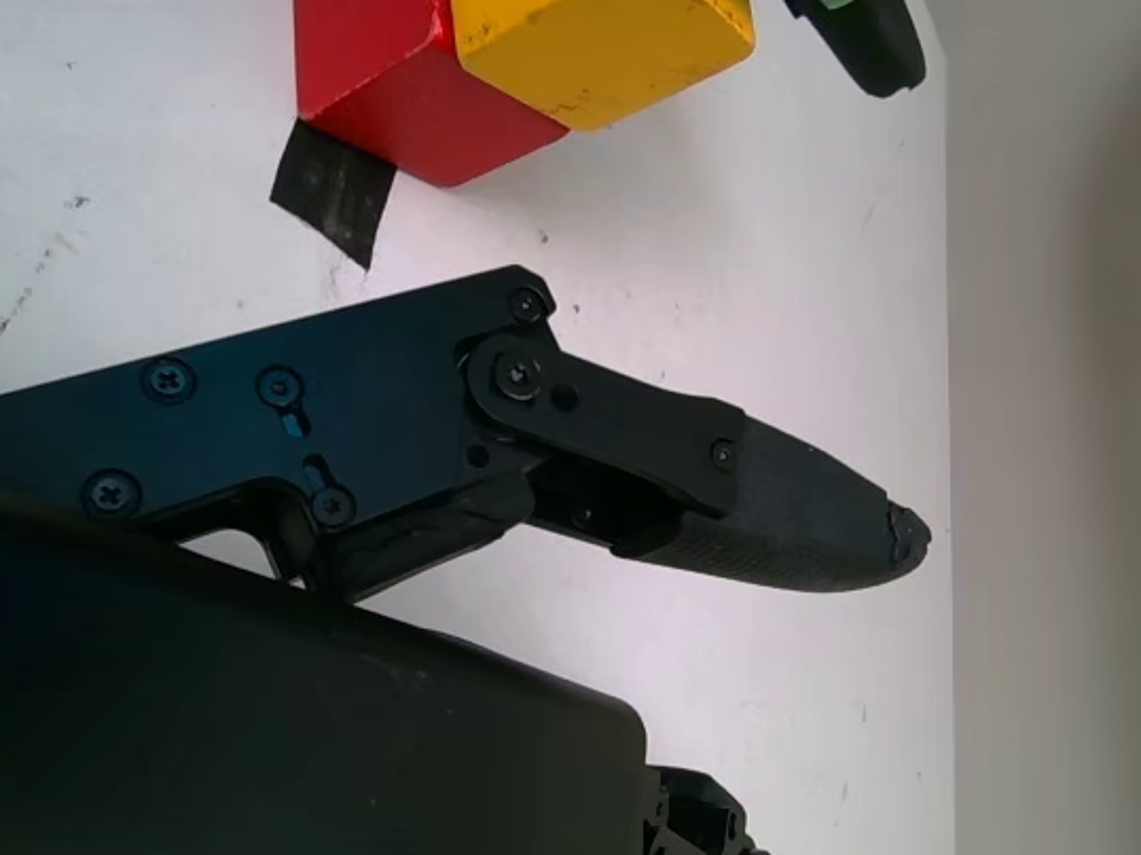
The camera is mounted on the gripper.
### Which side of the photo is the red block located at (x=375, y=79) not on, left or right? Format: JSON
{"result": "right"}

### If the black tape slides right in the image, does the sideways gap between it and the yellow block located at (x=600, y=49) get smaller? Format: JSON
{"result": "yes"}

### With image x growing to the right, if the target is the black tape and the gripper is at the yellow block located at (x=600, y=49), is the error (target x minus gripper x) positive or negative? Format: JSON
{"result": "negative"}

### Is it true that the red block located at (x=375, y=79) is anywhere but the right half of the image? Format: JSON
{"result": "yes"}

